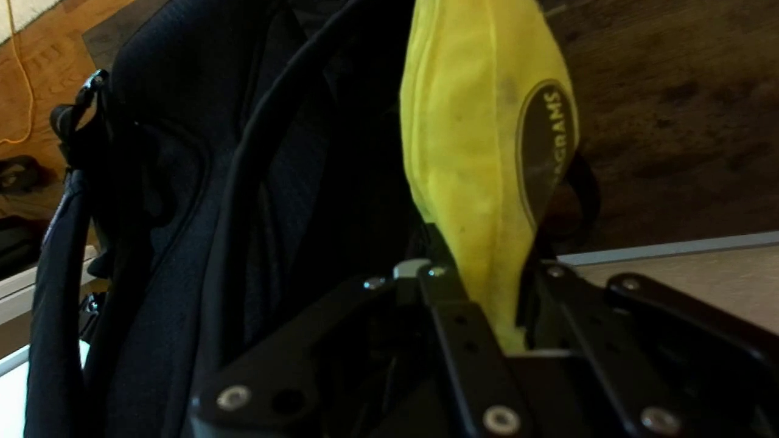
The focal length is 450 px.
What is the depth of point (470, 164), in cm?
13.2
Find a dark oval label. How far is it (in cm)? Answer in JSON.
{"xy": [544, 126], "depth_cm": 12.9}
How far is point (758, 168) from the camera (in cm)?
31.0
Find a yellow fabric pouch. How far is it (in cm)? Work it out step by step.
Location: (488, 108)
Endpoints: (407, 176), (562, 176)
Apparent size = 562 − 407 = 155 px
Actual size ≈ 4.7 cm
Distance = focal length × actual size ÷ apparent size = 450 × 4.7 ÷ 155 = 13.6 cm
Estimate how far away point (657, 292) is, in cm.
11.7
